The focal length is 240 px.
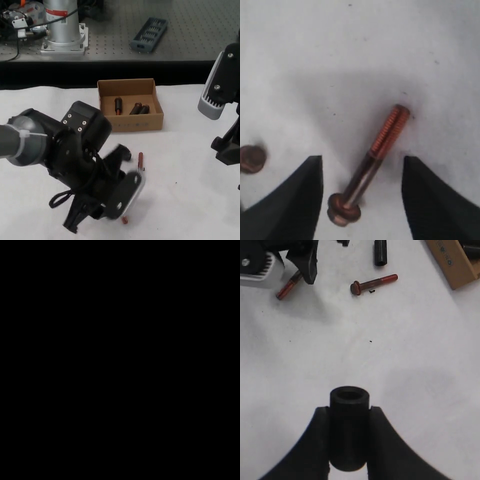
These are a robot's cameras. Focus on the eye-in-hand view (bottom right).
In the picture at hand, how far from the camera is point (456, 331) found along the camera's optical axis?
40.4 centimetres

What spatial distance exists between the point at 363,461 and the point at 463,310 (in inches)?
14.29

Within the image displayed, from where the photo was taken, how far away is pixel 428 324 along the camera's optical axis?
39.1 cm

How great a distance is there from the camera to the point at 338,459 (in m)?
0.110

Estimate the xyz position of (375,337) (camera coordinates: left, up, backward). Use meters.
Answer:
(-0.023, 0.034, -0.366)

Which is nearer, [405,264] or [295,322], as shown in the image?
[295,322]

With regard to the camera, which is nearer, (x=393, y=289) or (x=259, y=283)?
(x=259, y=283)

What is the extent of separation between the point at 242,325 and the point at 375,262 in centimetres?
20.8

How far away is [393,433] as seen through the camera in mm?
92

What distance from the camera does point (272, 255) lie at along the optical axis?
0.611 feet

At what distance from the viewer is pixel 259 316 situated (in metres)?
0.321

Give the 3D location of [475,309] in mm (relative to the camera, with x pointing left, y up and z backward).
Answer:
(-190, 83, -415)

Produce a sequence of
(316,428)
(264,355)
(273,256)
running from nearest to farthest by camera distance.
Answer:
1. (316,428)
2. (273,256)
3. (264,355)

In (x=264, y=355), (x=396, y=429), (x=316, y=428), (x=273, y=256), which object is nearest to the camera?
(x=316, y=428)

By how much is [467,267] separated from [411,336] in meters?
0.123

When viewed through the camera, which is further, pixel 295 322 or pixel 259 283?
pixel 295 322

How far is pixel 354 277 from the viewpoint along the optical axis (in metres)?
0.358

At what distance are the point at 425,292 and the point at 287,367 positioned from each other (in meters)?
0.240

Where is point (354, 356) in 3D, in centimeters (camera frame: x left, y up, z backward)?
(0.8, 0.5, -35.6)

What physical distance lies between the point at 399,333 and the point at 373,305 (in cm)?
5.8

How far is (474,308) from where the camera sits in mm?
414

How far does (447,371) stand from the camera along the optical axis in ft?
1.307

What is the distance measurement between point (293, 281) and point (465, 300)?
0.275 meters
